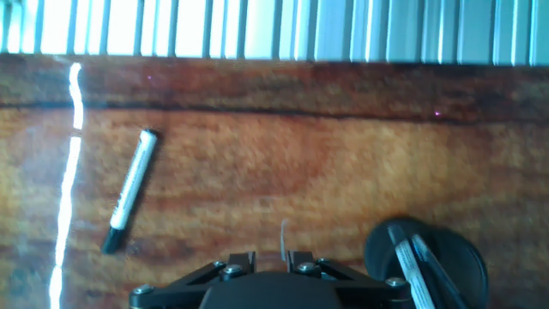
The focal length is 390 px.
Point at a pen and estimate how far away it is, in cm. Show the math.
Position in the image: (147, 137)
Edge pixels: (108, 253), (150, 130)
Apparent size = √((150 - 108)² + (253 - 130)²) = 130 px
Actual size ≈ 14.7 cm
Distance = focal length · actual size / apparent size = 390 · 14.7 / 130 = 44.1 cm
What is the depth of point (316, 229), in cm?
43.1
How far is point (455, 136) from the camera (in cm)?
42.8
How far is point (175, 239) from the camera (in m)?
0.439
